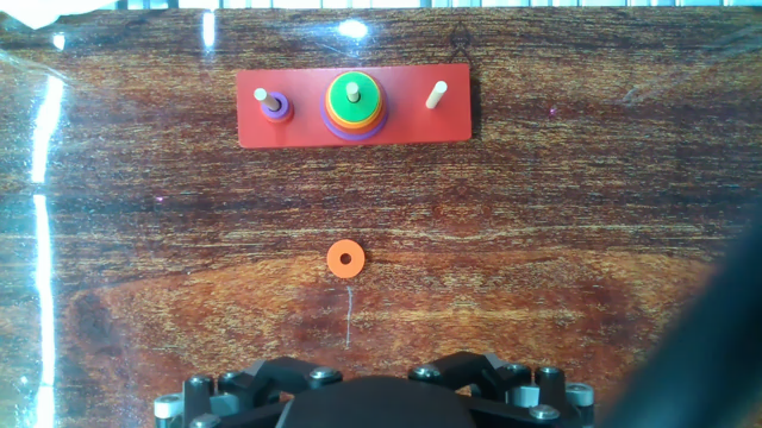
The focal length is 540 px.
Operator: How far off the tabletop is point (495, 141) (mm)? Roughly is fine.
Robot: 0
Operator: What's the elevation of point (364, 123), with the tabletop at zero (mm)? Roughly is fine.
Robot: 38
